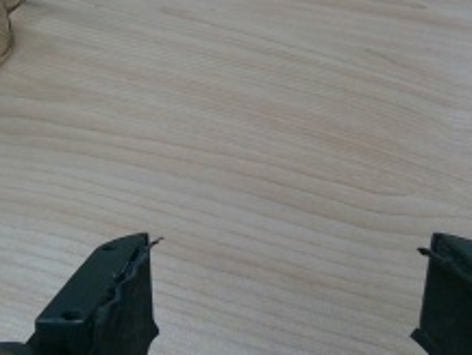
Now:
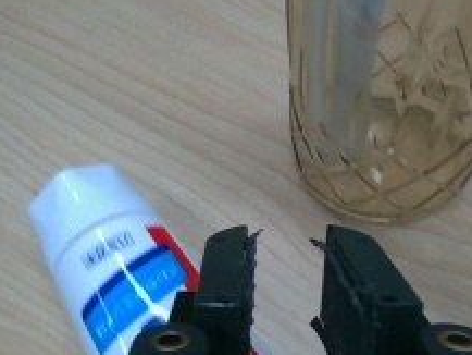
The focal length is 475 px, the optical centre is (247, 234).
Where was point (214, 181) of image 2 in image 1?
out of view
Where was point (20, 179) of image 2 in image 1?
out of view
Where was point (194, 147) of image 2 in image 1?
out of view
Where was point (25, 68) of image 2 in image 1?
out of view
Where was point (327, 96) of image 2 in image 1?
out of view
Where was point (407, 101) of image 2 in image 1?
out of view
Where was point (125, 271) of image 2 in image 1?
out of view
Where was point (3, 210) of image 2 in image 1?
out of view
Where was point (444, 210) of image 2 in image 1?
out of view
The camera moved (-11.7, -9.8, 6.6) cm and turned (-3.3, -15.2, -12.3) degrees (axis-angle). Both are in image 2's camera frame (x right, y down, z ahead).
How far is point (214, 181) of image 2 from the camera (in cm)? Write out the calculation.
Match in image 1: out of view, so can't triangulate
Depth by eye ≈ 19.2 cm
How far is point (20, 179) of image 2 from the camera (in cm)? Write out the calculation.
Match in image 1: out of view, so can't triangulate
Depth by eye ≈ 20.1 cm
